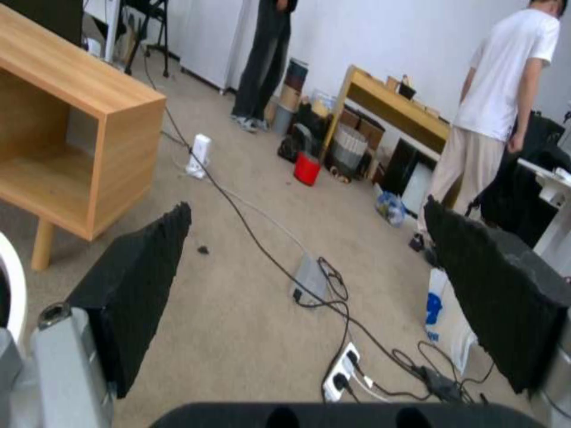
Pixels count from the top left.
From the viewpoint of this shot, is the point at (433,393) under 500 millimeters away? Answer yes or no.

no

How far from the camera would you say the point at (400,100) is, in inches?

The depth is 101 inches.

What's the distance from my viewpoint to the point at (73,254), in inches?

33 inches from the camera.

